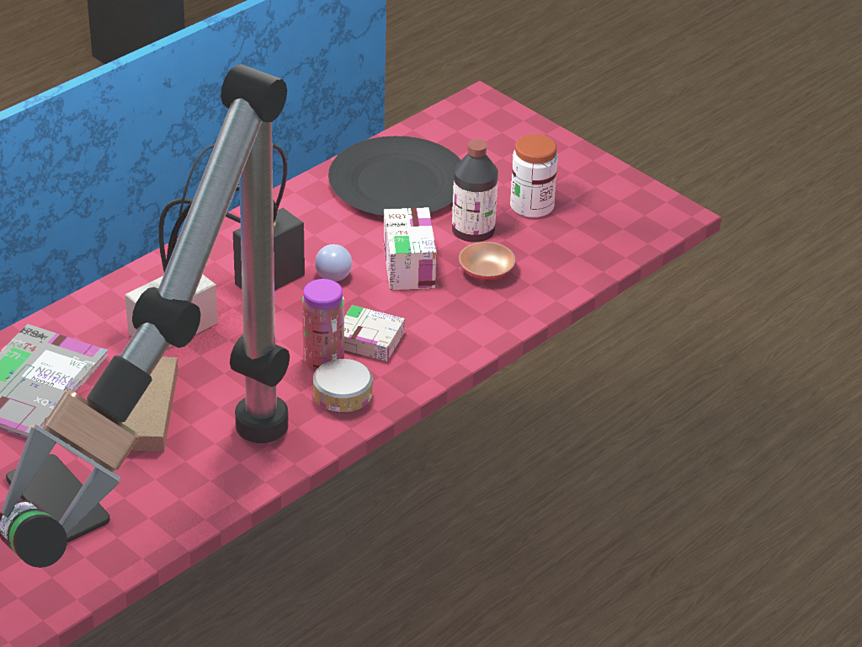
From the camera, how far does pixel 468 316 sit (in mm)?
3145

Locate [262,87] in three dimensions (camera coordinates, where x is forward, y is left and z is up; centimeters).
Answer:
(256.4, 20.7, 28.9)

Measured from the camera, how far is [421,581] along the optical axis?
397.0cm

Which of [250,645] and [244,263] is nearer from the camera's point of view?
[244,263]

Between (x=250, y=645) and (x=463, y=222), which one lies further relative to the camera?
(x=250, y=645)

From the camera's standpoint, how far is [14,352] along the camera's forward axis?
3036mm

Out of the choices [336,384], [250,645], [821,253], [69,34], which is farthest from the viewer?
[69,34]

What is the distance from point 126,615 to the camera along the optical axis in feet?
12.743

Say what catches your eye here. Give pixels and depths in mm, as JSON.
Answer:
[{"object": "jar", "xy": [534, 176], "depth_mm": 3284}]

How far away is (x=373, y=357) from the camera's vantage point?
3.063 metres

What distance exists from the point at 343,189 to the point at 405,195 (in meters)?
0.099

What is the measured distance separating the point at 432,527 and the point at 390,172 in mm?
925

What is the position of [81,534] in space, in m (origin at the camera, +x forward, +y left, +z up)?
(2.763, 0.461, -0.278)

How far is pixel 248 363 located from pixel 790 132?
265.8cm

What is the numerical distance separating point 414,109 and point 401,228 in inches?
81.33

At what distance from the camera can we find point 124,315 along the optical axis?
3.125 meters

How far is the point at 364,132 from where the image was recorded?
390.0 centimetres

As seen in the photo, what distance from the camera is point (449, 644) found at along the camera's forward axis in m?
3.850
